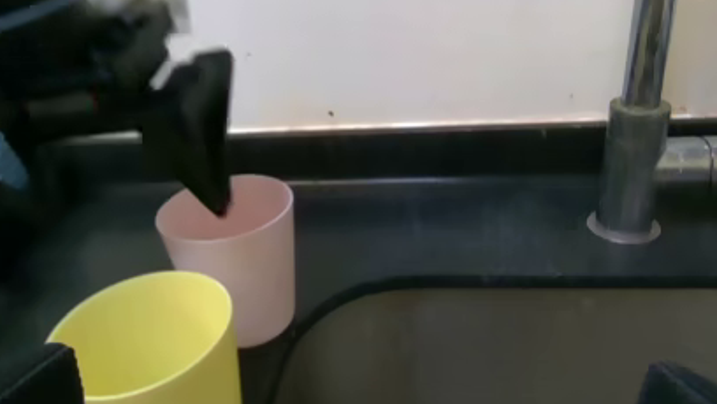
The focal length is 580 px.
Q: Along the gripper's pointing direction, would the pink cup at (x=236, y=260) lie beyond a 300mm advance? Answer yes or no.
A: No
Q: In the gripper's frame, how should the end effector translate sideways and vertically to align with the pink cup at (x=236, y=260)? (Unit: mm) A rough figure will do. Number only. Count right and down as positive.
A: -69, 100
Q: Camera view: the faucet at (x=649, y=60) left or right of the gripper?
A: right
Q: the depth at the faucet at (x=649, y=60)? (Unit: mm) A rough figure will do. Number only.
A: 347
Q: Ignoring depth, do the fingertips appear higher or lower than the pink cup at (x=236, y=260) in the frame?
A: Lower
